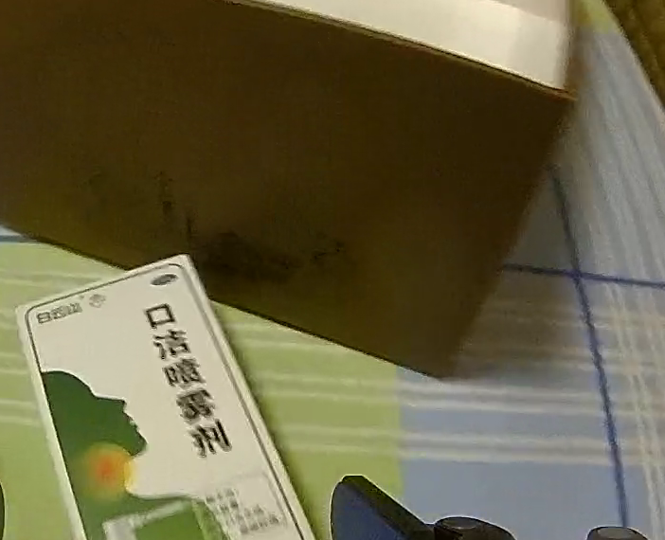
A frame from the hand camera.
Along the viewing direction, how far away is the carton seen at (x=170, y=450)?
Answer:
Approximately 17.2 centimetres
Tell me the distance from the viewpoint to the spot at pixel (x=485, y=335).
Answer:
Approximately 24.3 centimetres
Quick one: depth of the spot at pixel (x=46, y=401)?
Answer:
Approximately 17.6 centimetres
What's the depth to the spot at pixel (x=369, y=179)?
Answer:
Approximately 17.3 centimetres
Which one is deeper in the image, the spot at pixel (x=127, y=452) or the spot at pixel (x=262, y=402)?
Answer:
The spot at pixel (x=262, y=402)
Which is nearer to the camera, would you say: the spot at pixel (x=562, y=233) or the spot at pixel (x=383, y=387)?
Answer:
The spot at pixel (x=383, y=387)
